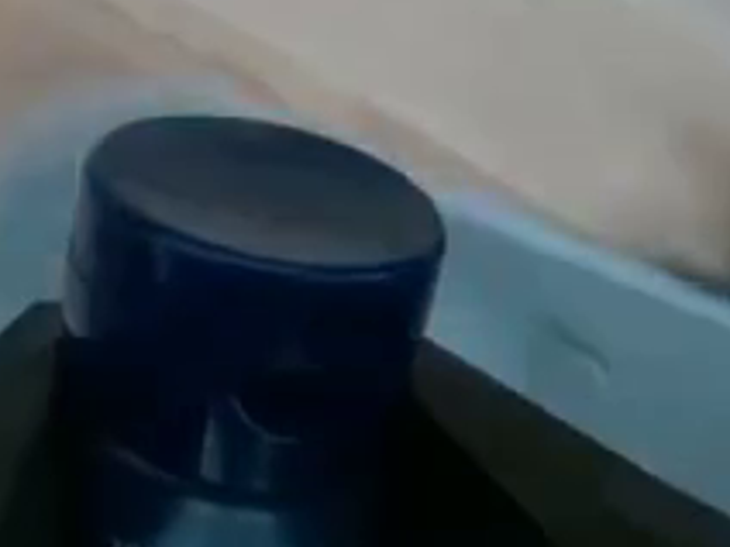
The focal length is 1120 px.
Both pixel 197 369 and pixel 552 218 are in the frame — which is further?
pixel 552 218

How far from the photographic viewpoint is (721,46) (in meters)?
0.24

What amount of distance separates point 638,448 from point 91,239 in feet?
0.53

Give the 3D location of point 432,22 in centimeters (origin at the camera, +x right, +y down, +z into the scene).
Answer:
(1.2, -4.9, 22.1)

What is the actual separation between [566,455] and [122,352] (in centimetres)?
3.1

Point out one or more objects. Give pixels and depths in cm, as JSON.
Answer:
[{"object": "dark navy blue small tube", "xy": [215, 442], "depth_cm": 8.2}]

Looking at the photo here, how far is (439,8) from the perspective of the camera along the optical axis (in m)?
0.22

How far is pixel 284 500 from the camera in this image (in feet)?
0.28

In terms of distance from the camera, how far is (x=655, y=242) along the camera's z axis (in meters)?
0.25

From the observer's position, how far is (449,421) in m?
0.08

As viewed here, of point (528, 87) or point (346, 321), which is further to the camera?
point (528, 87)

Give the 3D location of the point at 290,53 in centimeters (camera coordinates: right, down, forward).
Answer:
(-1.4, -4.2, 21.3)

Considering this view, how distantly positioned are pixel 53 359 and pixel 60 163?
0.400 ft

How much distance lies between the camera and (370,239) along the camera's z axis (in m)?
0.09

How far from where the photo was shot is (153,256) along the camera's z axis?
0.259 feet

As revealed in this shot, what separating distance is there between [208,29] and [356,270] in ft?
0.44

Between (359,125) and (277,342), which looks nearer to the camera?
(277,342)

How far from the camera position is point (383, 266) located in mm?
83
